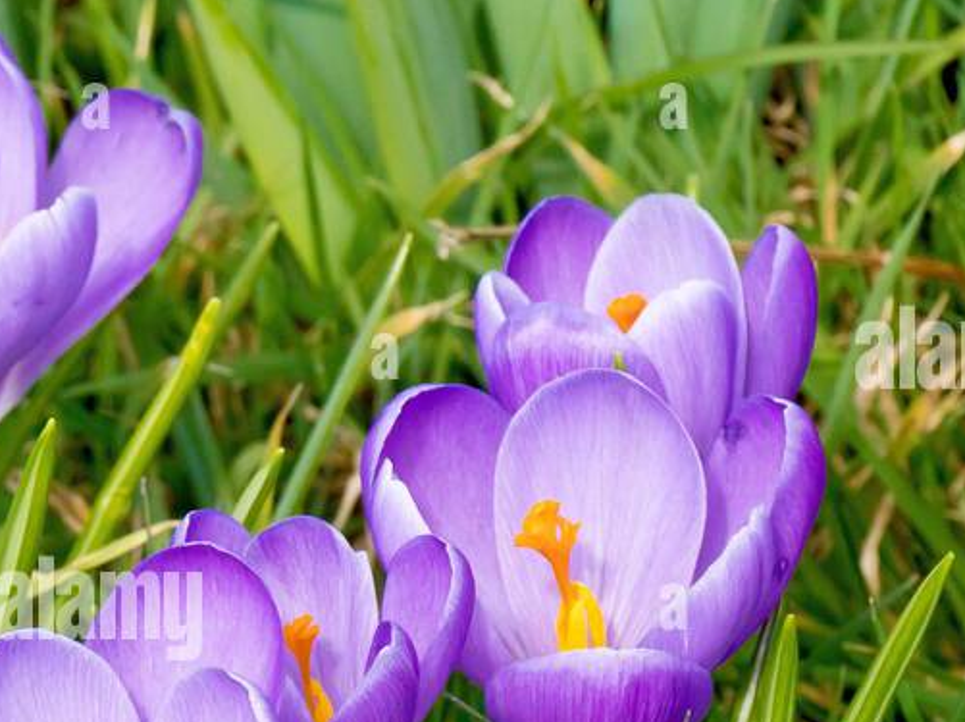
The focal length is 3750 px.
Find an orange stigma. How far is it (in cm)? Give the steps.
Position in the image: (555, 555)
Edges: (538, 501), (590, 645)
Apparent span = √((590 − 538)² + (645 − 501)²) = 153 px
Real span ≈ 1.8 cm
Depth = focal length × real span / apparent span = 3750 × 1.8 / 153 = 44.1 cm
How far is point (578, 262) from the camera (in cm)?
48.0
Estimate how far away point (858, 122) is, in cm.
57.9
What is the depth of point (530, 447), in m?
0.443
